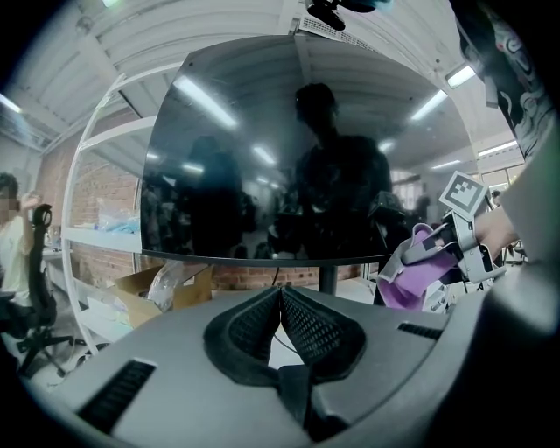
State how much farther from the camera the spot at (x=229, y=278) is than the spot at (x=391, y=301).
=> 83.9 centimetres
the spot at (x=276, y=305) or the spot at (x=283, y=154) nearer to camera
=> The spot at (x=276, y=305)
